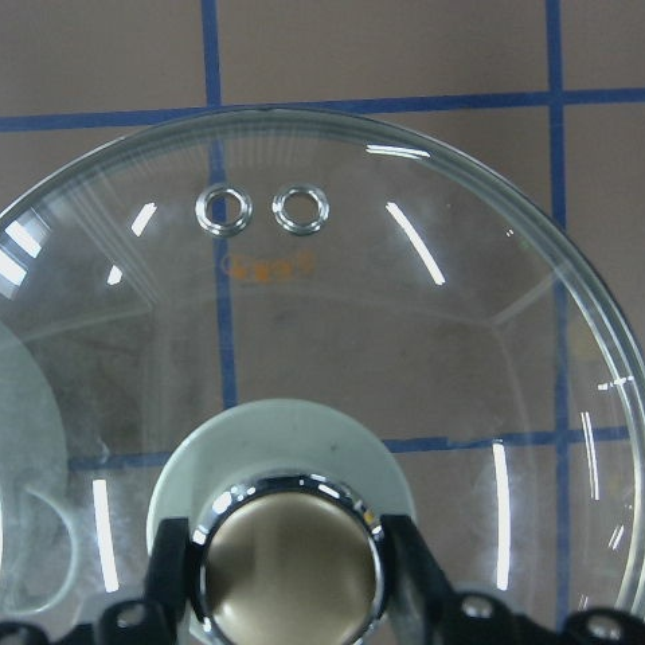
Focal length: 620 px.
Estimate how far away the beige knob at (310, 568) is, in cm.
13.6
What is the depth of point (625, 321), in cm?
19.0
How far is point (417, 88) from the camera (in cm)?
42.3
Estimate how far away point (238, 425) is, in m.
0.157
